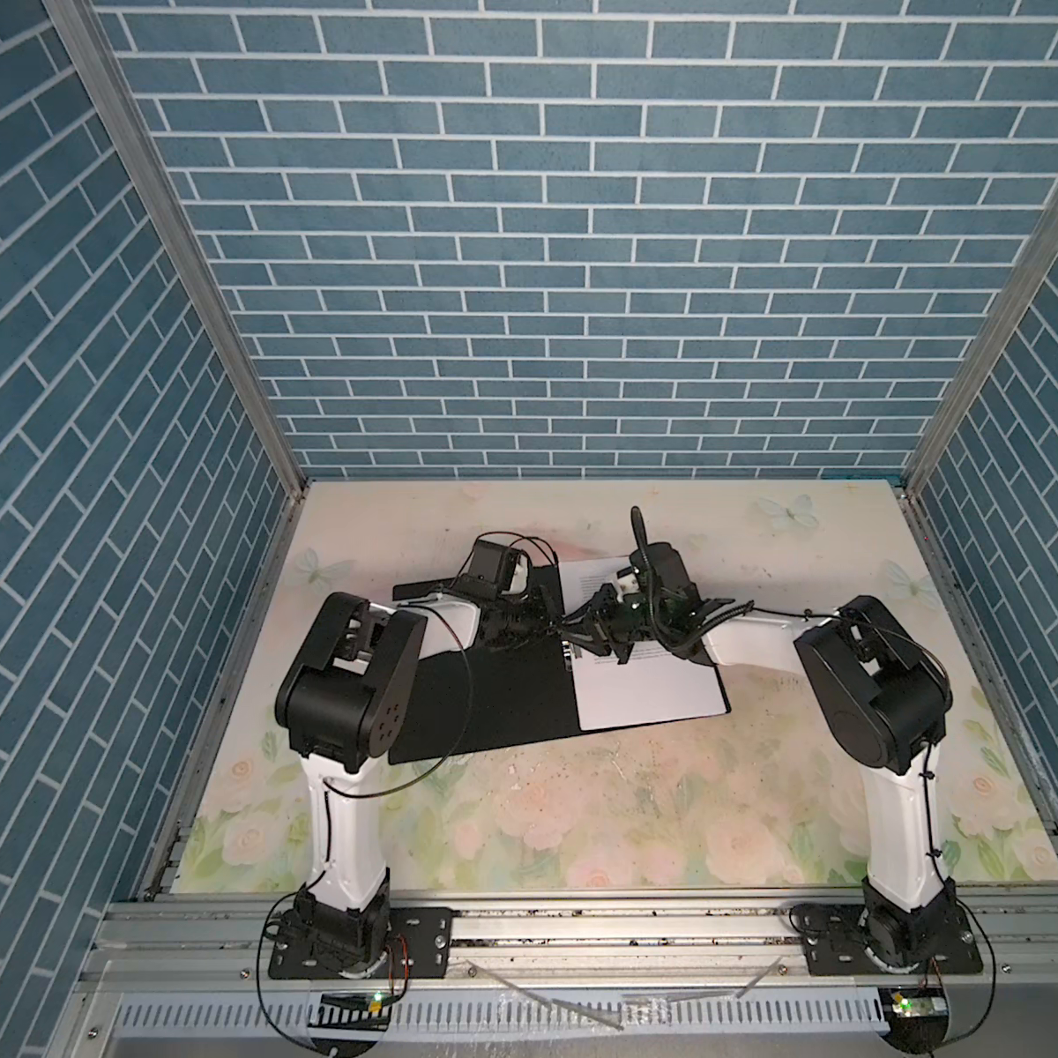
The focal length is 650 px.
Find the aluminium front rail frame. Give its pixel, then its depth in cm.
(189, 974), 73.7 cm
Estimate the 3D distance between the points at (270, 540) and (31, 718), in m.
0.565
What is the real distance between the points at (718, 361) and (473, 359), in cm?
40.5
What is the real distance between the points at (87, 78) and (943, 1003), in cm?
144.5
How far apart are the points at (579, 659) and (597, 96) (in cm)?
74.7
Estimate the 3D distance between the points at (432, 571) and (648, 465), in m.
0.462
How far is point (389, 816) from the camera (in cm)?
84.9
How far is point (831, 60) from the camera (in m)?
0.761
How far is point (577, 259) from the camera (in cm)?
94.4
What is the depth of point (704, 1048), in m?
0.696
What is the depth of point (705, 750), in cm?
90.7
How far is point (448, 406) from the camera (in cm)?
115.3
